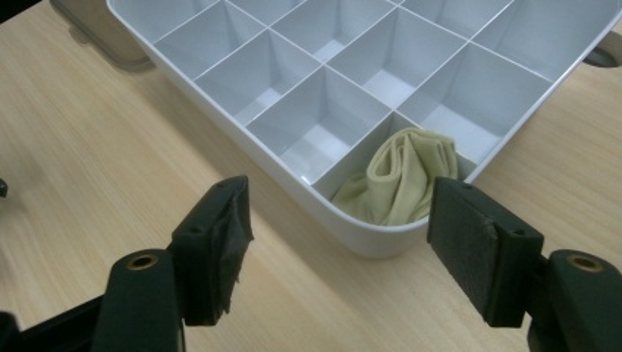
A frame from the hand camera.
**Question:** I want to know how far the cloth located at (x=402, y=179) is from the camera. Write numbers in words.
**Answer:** seventeen centimetres

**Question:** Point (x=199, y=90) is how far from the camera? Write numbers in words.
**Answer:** nineteen centimetres

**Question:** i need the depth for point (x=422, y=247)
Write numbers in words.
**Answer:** twenty-one centimetres

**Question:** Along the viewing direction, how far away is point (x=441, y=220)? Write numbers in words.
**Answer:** nine centimetres

